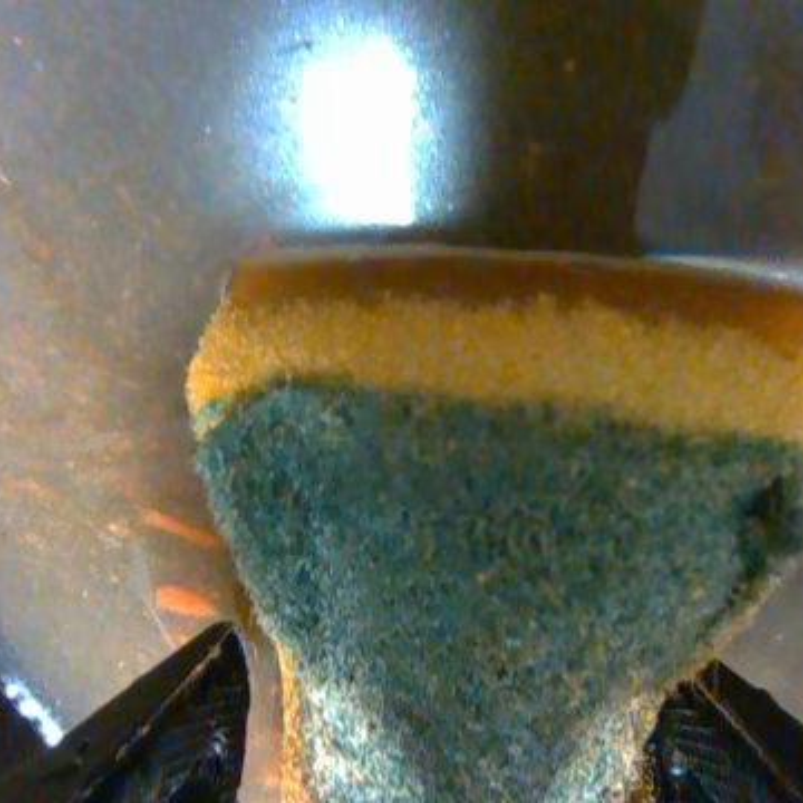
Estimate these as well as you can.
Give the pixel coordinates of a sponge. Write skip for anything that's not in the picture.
(x=511, y=536)

